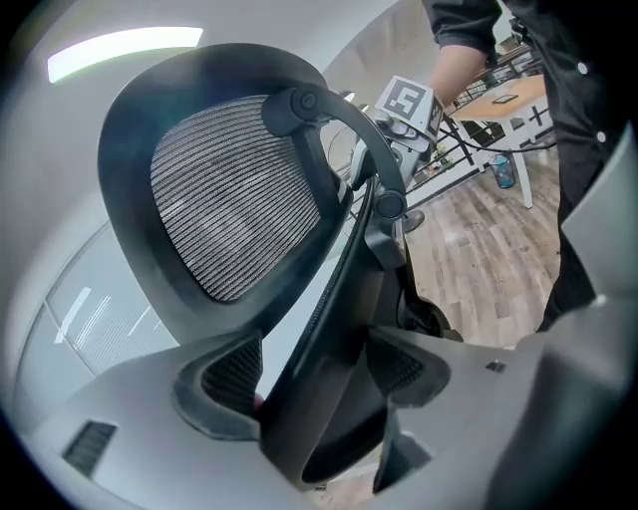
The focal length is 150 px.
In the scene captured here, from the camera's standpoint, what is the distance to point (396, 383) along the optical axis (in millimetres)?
56

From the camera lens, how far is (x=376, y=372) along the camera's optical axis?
0.07m

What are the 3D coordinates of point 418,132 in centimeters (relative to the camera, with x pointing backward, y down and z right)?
(-18.0, -20.0, 16.3)

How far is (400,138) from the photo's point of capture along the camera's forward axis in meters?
0.20

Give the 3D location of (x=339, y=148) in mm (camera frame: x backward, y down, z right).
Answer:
(-1537, -1235, 236)

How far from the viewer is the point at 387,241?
10.5cm

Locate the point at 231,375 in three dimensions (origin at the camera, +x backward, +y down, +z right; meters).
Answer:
(-0.052, 0.056, -0.040)

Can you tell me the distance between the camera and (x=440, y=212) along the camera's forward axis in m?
1.32

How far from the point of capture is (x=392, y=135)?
0.655 ft

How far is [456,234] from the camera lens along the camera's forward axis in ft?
3.30

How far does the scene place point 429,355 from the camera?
4.6cm

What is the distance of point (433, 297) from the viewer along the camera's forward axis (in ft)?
2.91
